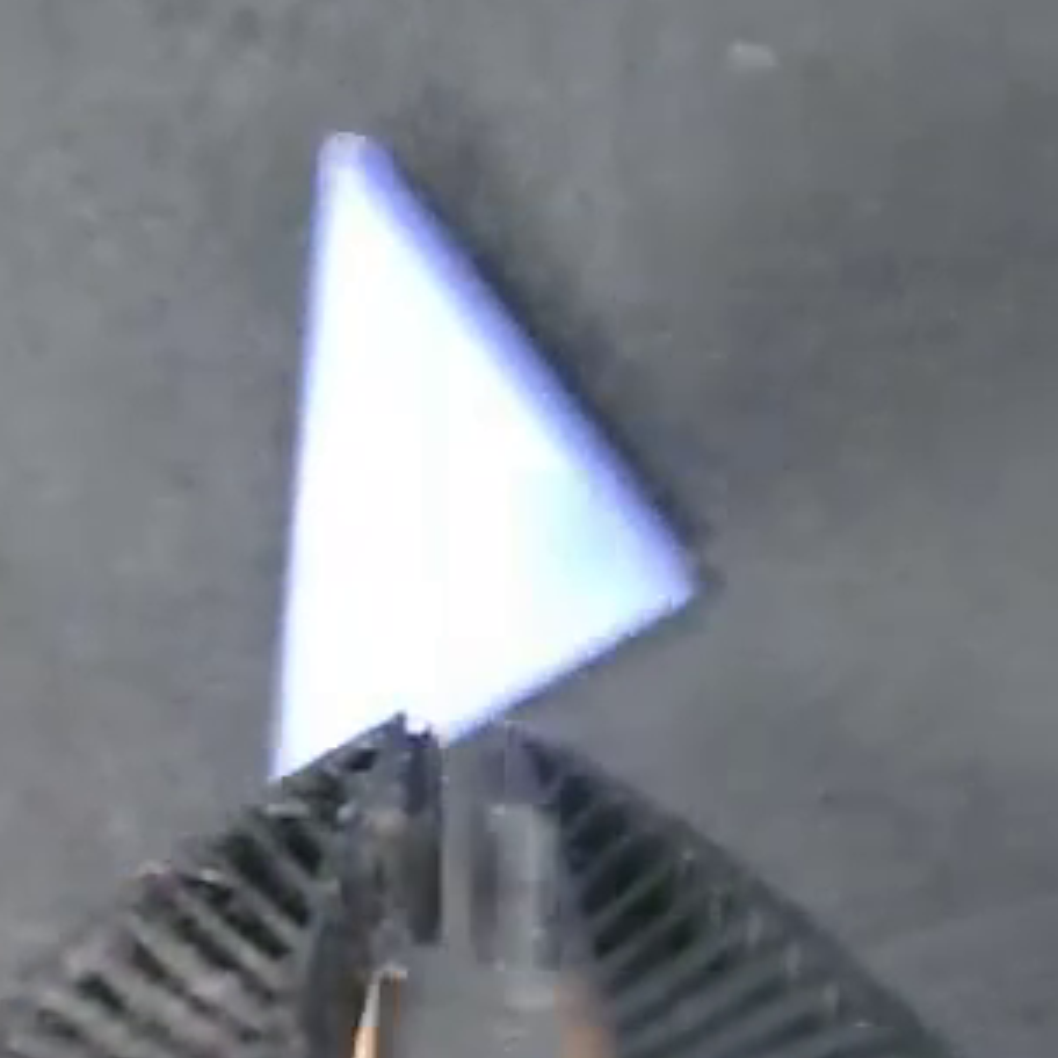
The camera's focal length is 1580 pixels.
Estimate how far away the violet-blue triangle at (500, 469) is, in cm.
15.2
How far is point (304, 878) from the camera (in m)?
0.107
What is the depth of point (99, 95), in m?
0.137
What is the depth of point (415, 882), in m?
0.121
